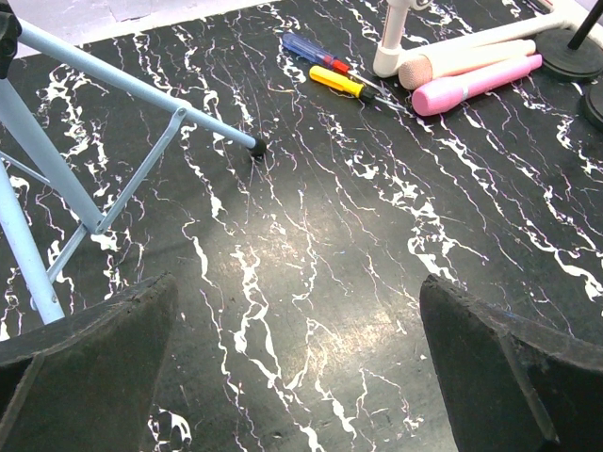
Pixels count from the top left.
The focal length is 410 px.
Input: What distance is the surface at (209,190) from the camera at? Answer in cm. Round it.
Output: 48 cm
Input: Who's closer to the camera, the surface at (204,277) or the surface at (321,163)?
Output: the surface at (204,277)
Input: I want to know how far the surface at (321,163) is from the surface at (179,30). Answer in cm. Round it.
Output: 34 cm
Input: the depth at the surface at (338,198)? Answer in cm. Round it.
Output: 49 cm
Input: whats closer to the camera the surface at (179,30) or the surface at (54,354)
Output: the surface at (54,354)
